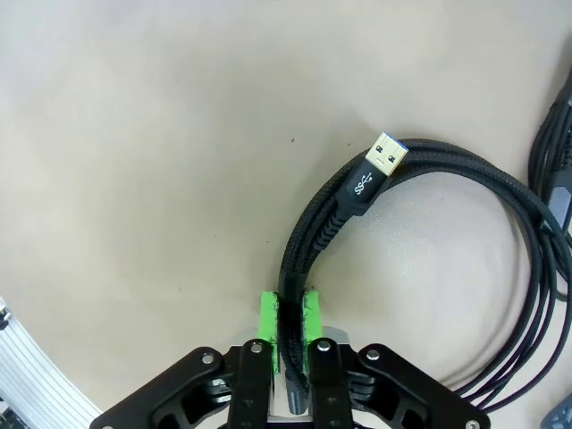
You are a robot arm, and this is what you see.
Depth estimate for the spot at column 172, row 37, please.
13.2 centimetres
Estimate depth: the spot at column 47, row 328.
18.6 centimetres
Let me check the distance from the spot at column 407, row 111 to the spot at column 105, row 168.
15.4 centimetres
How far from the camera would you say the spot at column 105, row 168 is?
15.1 centimetres
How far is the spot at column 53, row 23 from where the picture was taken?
12.9 centimetres
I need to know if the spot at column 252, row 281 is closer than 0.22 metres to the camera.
yes
